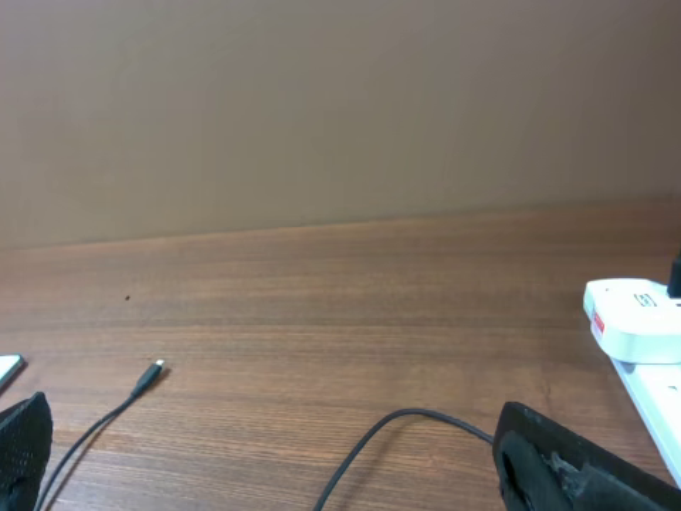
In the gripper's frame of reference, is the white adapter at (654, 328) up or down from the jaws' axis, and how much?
0.087 m down.
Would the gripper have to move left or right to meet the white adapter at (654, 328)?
Right.
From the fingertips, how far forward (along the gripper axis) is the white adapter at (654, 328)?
~0.167 m.
